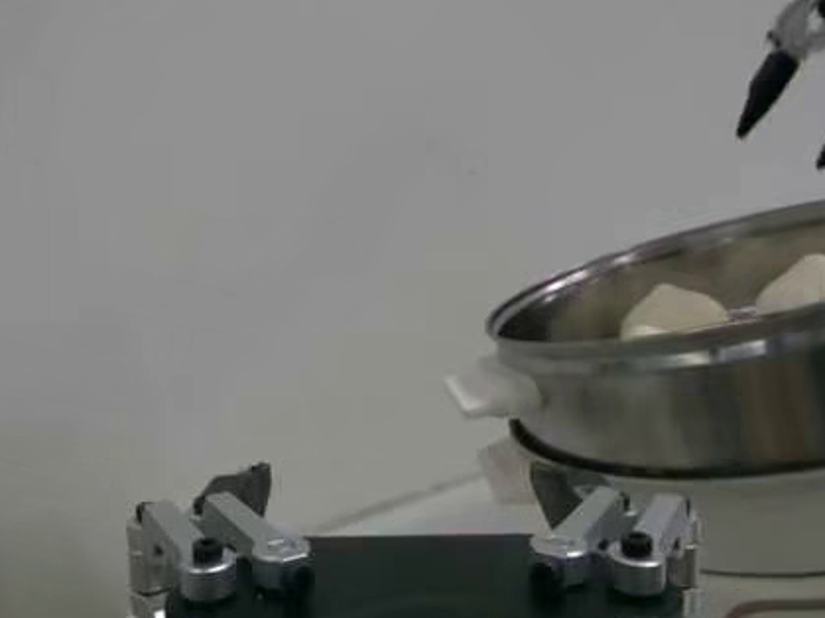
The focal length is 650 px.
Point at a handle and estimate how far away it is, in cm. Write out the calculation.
Position in the image: (495, 390)
Edges: (460, 408), (525, 376)
Size in pixels = √((525 - 460)² + (408 - 376)²) = 72 px
Actual size ≈ 4.3 cm
Depth = focal length × actual size / size in pixels = 650 × 4.3 / 72 = 38.8 cm
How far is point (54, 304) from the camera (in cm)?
67.3
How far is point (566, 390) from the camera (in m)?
0.349
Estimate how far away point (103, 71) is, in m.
0.642
